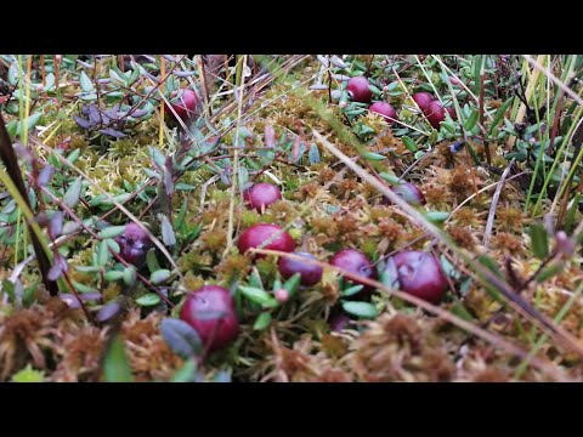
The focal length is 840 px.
Straight-line distance, the small green leaf at (117, 363) to the red cranberry at (211, 316): three centimetres.
The red cranberry at (211, 316) lies at roughly seventeen centimetres from the camera.
From the camera's viewpoint, the farther of the small green leaf at (117, 363) and the dark purple leaf at (181, 338) is the dark purple leaf.
The camera is separated from the dry stick at (431, 310) by seventeen centimetres.
Pixel (96, 317) appears at a camera distance of twenty centimetres.
